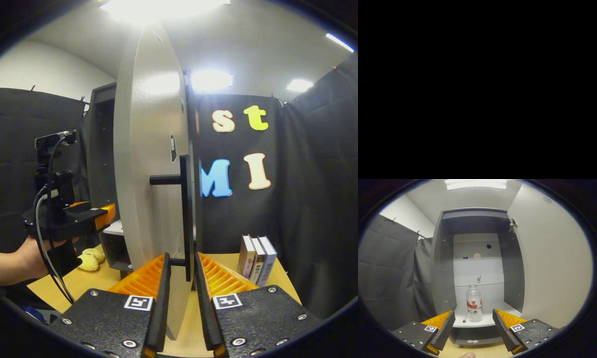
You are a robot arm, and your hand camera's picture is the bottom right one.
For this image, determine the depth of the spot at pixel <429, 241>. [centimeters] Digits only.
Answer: 108.7
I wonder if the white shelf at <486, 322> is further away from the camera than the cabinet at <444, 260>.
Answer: No
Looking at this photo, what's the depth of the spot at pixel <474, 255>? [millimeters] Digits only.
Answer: 584
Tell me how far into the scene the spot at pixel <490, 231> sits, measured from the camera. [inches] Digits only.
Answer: 22.4
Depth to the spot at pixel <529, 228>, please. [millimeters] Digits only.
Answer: 202
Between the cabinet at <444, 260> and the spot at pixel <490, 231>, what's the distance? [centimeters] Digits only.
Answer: 44.6
